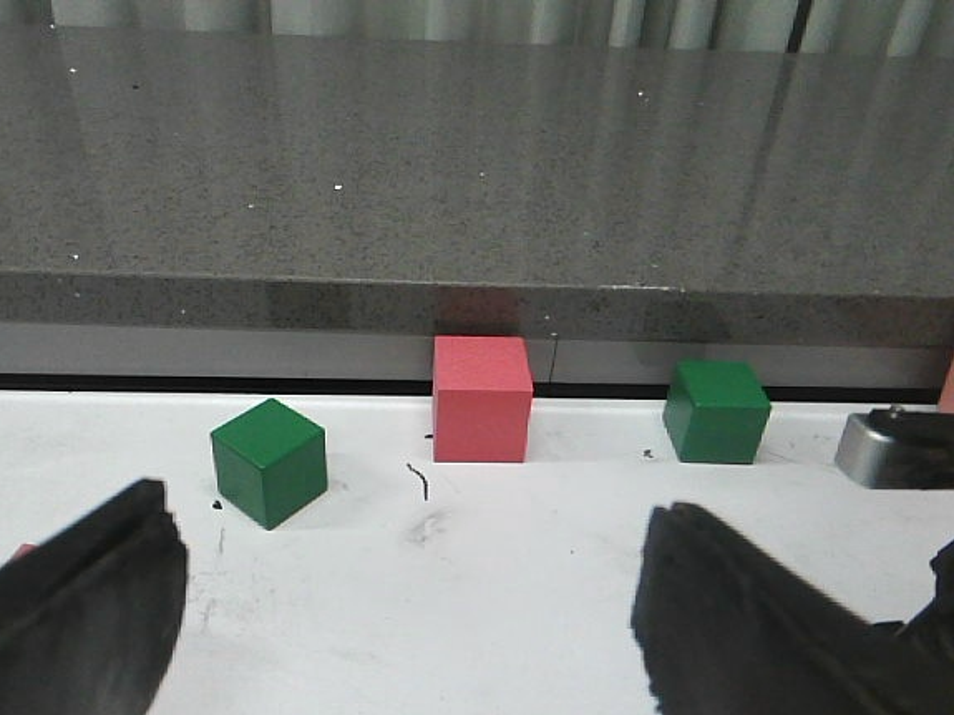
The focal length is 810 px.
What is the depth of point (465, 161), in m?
0.70
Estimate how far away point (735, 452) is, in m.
0.53
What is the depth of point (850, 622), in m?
0.08
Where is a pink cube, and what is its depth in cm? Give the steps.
Pixel: (481, 377)
Edge pixels: (482, 337), (482, 460)
Span in the image = 460 − 337 = 123 px
Physical span ≈ 8.1 cm
Distance = focal length × physical span ÷ span in the image = 810 × 8.1 ÷ 123 = 53.3 cm
